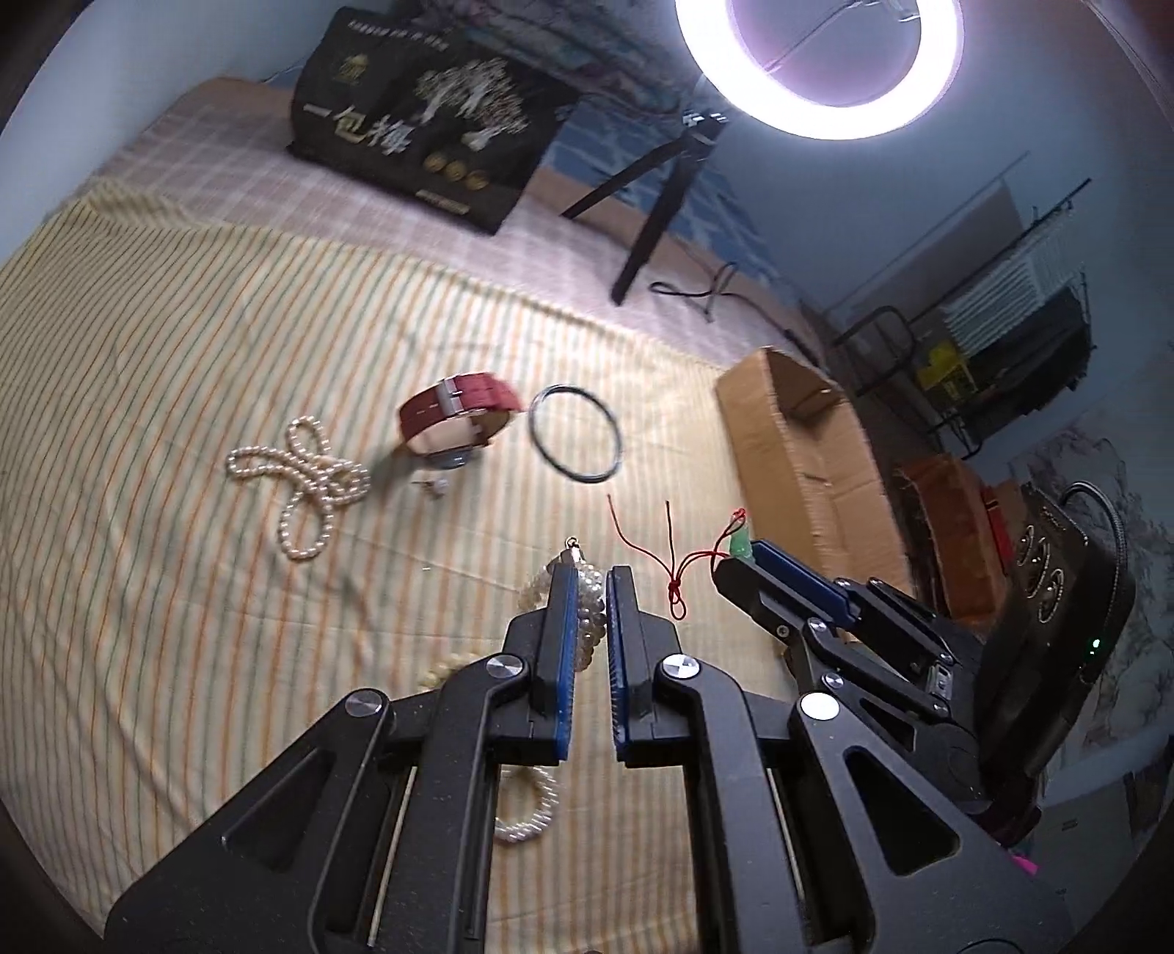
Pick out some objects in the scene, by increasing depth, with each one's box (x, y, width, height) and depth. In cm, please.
pearl necklace: [419, 653, 140, 191], 18.0 cm
pearl necklace: [226, 415, 145, 146], 19.1 cm
red strap watch: [398, 372, 124, 95], 19.4 cm
black tripod: [563, 112, 165, 193], 31.3 cm
cardboard box: [715, 349, 199, 245], 42.5 cm

